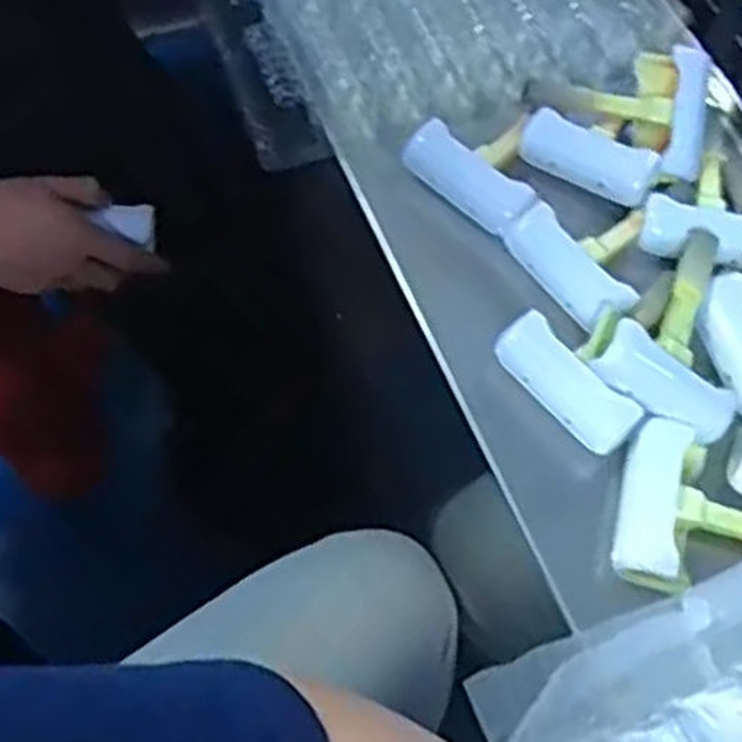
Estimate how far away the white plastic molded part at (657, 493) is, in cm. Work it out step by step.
Endpoints: (656, 417), (644, 585)
True span ≈ 7.8 cm
Apparent span = √((656 - 644)² + (585 - 417)²) = 168 px
Focal length ≈ 1000 px
Depth = focal length × true span / apparent span = 1000 × 7.8 / 168 = 46.4 cm
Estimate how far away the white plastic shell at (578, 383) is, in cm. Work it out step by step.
Endpoints: (505, 329), (625, 441)
True span ≈ 8.2 cm
Apparent span = √((625 - 505)² + (441 - 329)²) = 164 px
Depth = focal length × true span / apparent span = 1000 × 8.2 / 164 = 50.0 cm
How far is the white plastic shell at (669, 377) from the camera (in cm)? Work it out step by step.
Endpoints: (609, 343), (728, 430)
True span ≈ 7.2 cm
Apparent span = √((728 - 609)² + (430 - 343)²) = 147 px
Depth = focal length × true span / apparent span = 1000 × 7.2 / 147 = 49.0 cm
